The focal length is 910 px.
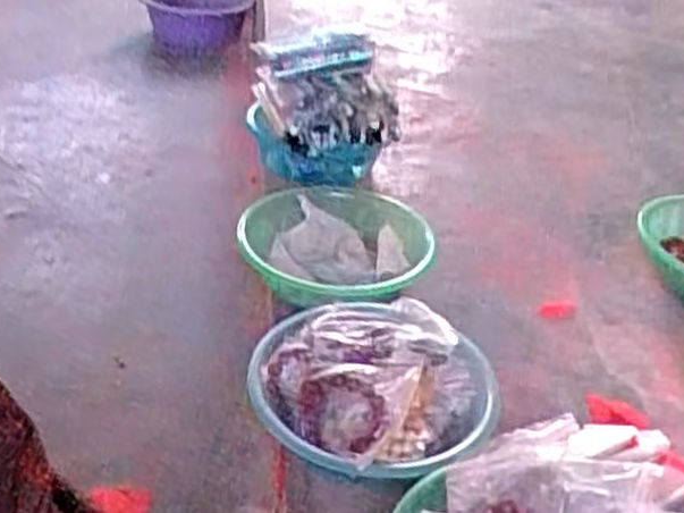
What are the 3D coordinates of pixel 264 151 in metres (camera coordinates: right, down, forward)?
(-0.127, -0.172, 1.486)

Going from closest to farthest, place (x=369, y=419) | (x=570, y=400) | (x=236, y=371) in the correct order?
1. (x=369, y=419)
2. (x=570, y=400)
3. (x=236, y=371)

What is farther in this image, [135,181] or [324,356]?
[135,181]

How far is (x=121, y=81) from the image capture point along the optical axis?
2.172 meters

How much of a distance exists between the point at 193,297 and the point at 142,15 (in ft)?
4.070

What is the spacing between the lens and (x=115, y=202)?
1769mm

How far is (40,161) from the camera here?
1.939 meters

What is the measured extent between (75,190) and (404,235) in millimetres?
906

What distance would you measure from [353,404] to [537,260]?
45.4cm

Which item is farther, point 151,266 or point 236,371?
point 151,266

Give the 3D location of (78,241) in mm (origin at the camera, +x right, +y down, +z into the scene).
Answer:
(-489, -28, 1684)

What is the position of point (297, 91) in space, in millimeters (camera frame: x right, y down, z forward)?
(-67, -250, 1371)

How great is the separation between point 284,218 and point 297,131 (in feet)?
0.724

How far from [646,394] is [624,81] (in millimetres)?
1246

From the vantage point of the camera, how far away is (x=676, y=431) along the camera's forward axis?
3.199 ft

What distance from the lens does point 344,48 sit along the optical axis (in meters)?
1.398

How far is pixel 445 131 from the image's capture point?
65.94 inches

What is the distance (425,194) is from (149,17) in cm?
136.4

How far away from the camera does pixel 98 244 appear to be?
1.665 meters

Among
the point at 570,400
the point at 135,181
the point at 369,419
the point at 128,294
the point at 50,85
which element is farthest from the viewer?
the point at 50,85

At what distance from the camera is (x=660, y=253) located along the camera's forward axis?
1.223 meters

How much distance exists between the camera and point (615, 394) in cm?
103.1

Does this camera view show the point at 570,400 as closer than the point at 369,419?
No
